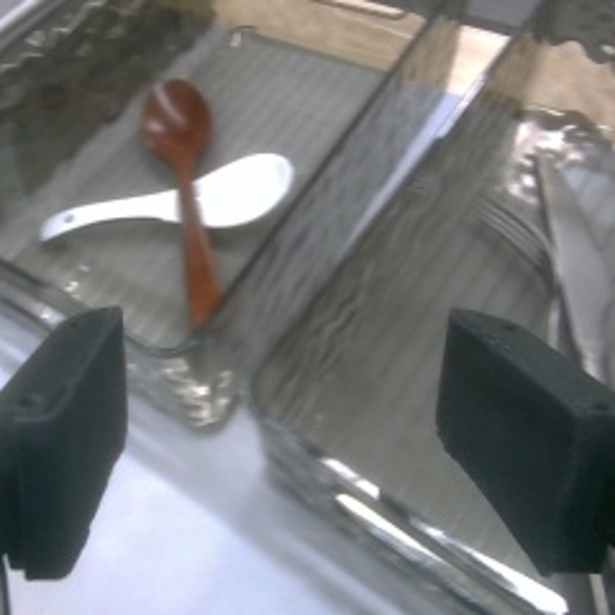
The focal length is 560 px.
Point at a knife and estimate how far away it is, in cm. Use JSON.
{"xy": [577, 257], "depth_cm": 25.5}
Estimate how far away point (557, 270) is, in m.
0.254
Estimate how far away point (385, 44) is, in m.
0.334
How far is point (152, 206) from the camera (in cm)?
28.4
